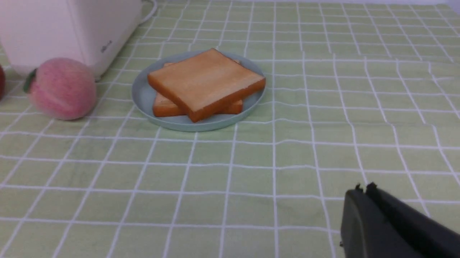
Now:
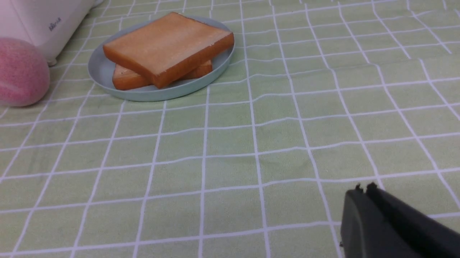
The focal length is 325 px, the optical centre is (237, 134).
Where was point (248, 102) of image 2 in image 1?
[271, 144]
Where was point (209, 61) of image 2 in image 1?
[240, 101]
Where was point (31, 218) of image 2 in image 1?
[70, 229]
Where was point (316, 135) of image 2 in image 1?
[330, 187]
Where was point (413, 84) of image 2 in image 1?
[425, 149]
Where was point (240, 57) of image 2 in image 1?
[268, 98]
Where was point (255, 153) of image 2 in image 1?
[273, 195]
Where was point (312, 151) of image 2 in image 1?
[325, 201]
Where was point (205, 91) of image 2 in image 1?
[233, 127]
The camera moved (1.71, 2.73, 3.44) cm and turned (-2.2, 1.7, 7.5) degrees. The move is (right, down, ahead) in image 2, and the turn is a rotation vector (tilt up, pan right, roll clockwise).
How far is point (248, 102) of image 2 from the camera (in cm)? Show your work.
Match in image 1: (271, 144)
Lens distortion: small
With the camera's turn undone = (271, 144) rotated by (2.2, -1.7, -7.5) degrees = (261, 128)
Shift in y = 128 − 102 = 26 px
Pixels from centre = 128 − 134 = -6 px
Depth = (focal length × move down − pixels from centre × move ahead) / shift = (325 × 2.73 − (-6) × 3.44) / 26 = (887.25 − (-20.64)) / 26 = 907.89 / 26 = 34.9 cm
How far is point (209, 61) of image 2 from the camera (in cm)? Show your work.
Match in image 1: (240, 101)
Lens distortion: small
With the camera's turn undone = (240, 101) rotated by (2.2, -1.7, -7.5) degrees = (225, 89)
Shift in y = 89 − 61 = 28 px
Pixels from centre = 89 − 134 = -45 px
Depth = (focal length × move down − pixels from centre × move ahead) / shift = (325 × 2.73 − (-45) × 3.44) / 28 = (887.25 − (-154.8)) / 28 = 1042.05 / 28 = 37.2 cm
